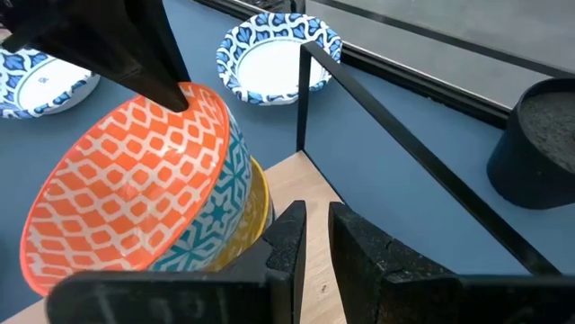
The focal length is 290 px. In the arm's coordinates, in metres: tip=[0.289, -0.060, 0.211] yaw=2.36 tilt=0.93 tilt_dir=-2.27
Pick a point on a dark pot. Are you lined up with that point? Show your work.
Dark pot: at (538, 142)
Going straight down, the gripper lands at: (324, 290)
Error right in the picture ≈ 0.203 m
Error up in the picture ≈ 0.117 m
Picture right, in the arm's axes = (cos(yaw), sin(yaw)) = (cos(2.36), sin(2.36)) = (-0.710, 0.704)
Picture up, in the arm's axes = (-sin(yaw), cos(yaw)) = (-0.704, -0.710)
Move = error right · picture right + error up · picture up = 0.203 · (-0.710, 0.704) + 0.117 · (-0.704, -0.710) = (-0.226, 0.060) m
Target = tip + move = (0.289, -0.060) + (-0.226, 0.060) = (0.063, 0.000) m
Distance to move = √((-0.226)² + 0.060²) = 0.234 m
Lined up (within 0.02 m)? 0.234 ≥ 0.02, so no
